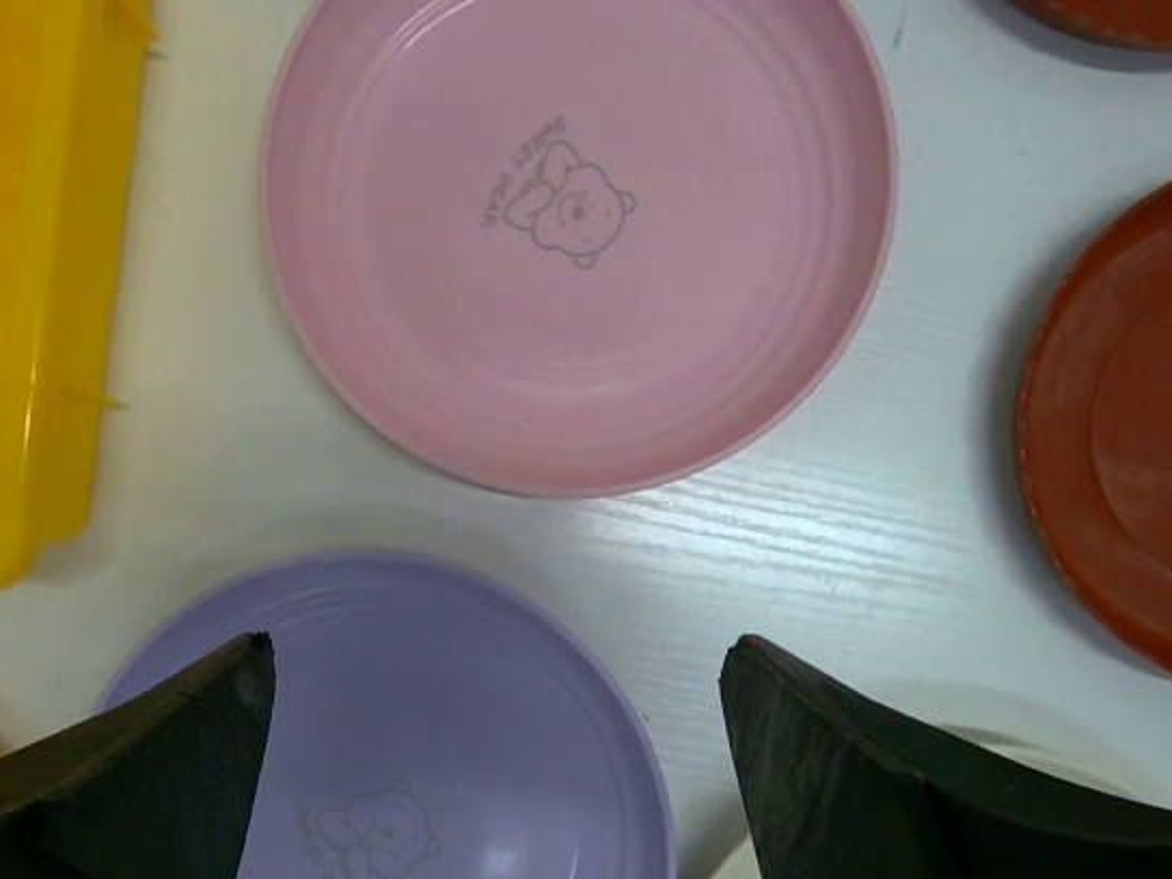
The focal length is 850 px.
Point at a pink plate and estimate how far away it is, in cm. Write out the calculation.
Pixel: (579, 232)
Edge pixels: (270, 248), (886, 248)
Size in the image = 886 - 270 = 616 px
True size ≈ 19.3 cm
Distance from the camera = focal length × true size / size in the image = 850 × 19.3 / 616 = 26.6 cm
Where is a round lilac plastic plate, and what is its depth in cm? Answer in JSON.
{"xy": [460, 858], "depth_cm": 28.9}
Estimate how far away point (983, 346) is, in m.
0.283
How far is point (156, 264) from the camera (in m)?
0.292
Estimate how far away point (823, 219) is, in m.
0.279
